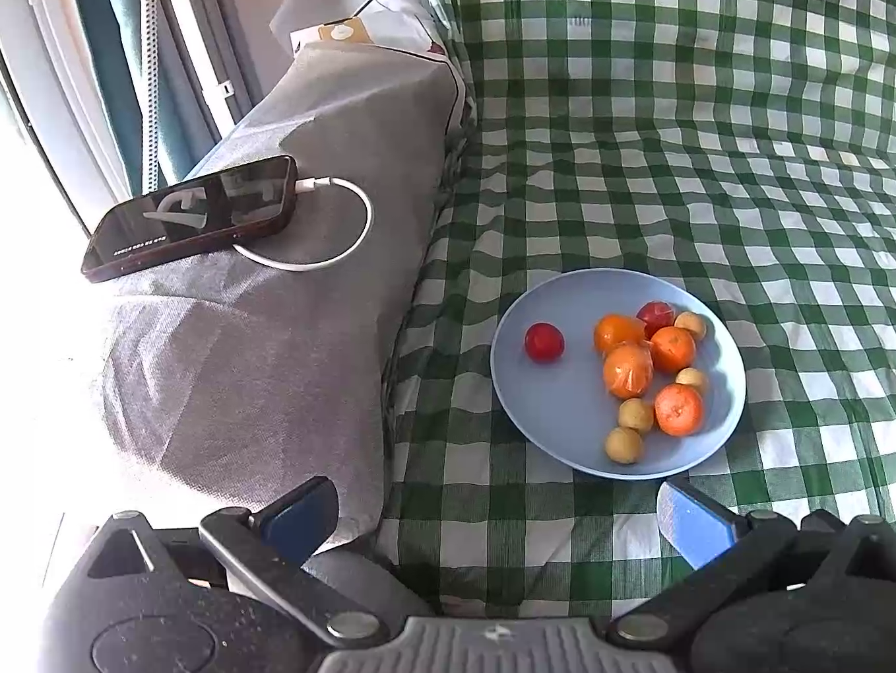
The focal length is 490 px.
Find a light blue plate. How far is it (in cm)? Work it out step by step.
Location: (560, 403)
Edge pixels: (496, 331), (740, 416)
Span in pixels = √((740 - 496)² + (416 - 331)²) = 258 px
Physical span ≈ 18.9 cm
Depth = focal length · physical span / span in pixels = 490 · 18.9 / 258 = 35.9 cm
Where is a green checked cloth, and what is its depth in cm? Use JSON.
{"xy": [795, 123], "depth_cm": 56.0}
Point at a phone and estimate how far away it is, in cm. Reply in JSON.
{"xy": [249, 201], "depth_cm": 25.4}
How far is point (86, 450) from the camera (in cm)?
17.1
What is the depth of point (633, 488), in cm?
30.9
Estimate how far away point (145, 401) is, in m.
0.19
